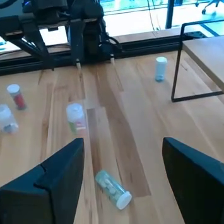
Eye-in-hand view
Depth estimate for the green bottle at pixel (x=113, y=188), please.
0.318 meters

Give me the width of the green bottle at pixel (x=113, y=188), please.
0.026 meters

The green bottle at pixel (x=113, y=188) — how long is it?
0.068 meters

